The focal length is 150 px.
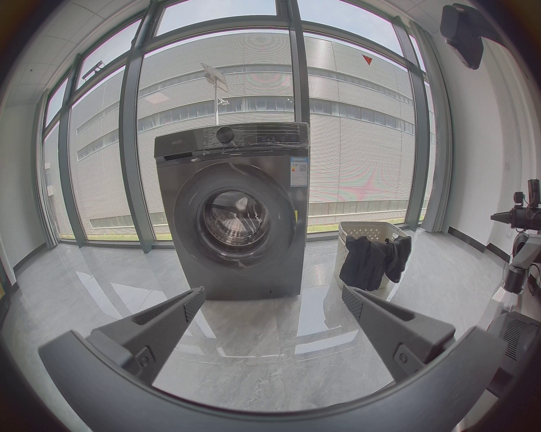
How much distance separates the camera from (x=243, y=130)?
452mm

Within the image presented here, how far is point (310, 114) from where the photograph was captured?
3.297 feet

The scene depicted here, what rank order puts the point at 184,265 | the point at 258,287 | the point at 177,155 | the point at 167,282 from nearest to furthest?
the point at 177,155
the point at 184,265
the point at 258,287
the point at 167,282

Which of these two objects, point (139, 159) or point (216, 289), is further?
point (139, 159)

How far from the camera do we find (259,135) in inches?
18.10

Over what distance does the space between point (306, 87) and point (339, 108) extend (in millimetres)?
370

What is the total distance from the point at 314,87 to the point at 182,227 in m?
1.35

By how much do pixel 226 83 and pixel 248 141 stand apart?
0.93m

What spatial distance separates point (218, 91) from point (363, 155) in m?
1.35

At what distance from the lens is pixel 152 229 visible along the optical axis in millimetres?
1219

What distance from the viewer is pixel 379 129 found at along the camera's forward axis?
42.22 inches

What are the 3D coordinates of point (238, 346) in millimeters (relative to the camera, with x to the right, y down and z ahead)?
(-133, 556, 481)

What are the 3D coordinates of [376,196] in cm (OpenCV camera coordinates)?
(109.7, -19.6, 130.0)

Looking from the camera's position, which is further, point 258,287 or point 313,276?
point 313,276

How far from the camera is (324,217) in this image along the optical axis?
1.33 metres

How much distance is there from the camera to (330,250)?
1.17m

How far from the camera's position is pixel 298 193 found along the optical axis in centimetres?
54.3

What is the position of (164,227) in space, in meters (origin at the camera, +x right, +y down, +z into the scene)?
(-1.037, 0.118, 1.242)

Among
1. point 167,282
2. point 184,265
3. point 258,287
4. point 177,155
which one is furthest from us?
point 167,282

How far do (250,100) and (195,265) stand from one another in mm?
1183

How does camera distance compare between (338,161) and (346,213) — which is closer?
(338,161)

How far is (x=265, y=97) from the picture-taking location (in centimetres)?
94.0

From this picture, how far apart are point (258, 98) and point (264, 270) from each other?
1199 mm
